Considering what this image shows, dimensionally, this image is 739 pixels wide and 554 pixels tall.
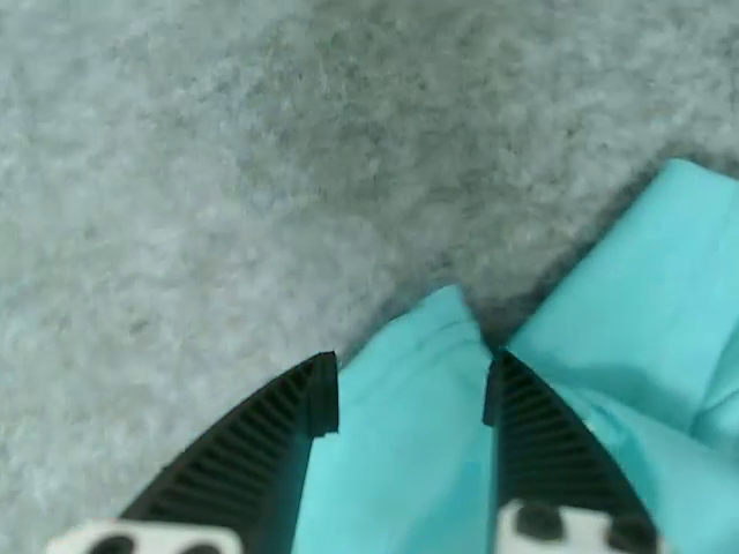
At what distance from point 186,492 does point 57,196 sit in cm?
12.5

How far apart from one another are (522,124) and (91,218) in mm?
140

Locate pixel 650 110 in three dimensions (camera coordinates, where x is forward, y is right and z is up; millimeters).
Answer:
(157, 85, 50)

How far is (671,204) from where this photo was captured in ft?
0.51

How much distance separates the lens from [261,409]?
108 millimetres

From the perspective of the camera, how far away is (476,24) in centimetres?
15.4

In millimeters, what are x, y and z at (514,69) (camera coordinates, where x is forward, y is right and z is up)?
(156, 44, 62)

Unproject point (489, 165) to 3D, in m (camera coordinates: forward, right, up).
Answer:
(0.162, 0.038, 0.035)

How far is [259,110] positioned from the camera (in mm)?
161

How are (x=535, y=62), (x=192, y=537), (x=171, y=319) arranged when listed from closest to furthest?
(x=192, y=537) → (x=535, y=62) → (x=171, y=319)

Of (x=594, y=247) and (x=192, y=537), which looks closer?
(x=192, y=537)

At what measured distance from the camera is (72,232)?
17.1 cm

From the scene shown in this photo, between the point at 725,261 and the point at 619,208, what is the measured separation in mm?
33

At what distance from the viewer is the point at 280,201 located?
16.6 cm

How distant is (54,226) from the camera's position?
0.559 feet

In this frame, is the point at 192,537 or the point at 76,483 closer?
the point at 192,537

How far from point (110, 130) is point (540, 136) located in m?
0.13

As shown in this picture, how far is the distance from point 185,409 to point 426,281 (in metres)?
0.10

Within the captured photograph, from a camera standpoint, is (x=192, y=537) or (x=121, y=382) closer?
(x=192, y=537)

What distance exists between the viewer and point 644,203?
0.16 meters

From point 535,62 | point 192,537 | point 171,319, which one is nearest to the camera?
point 192,537

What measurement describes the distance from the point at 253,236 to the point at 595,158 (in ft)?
0.36

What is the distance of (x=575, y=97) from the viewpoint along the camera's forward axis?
0.16m
